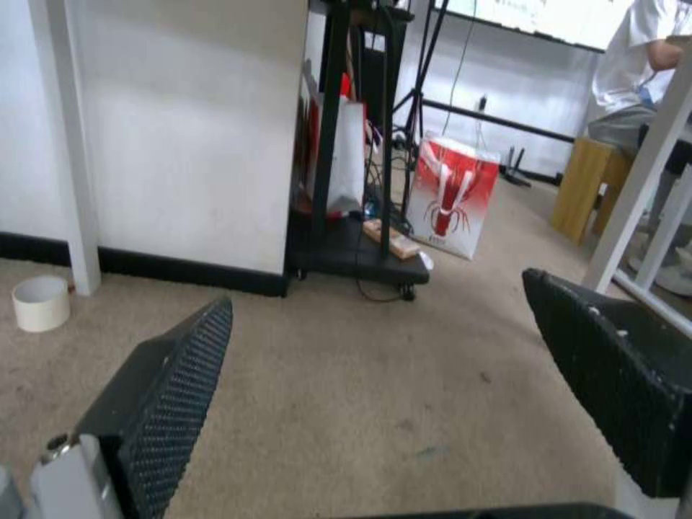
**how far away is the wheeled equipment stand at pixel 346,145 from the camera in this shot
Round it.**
101 cm.

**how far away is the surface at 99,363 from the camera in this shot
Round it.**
64 cm.

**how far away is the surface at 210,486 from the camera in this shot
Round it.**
50 cm.

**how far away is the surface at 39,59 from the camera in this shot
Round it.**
60 cm.

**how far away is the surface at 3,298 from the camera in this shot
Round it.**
71 cm.

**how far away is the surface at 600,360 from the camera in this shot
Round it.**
8 cm.

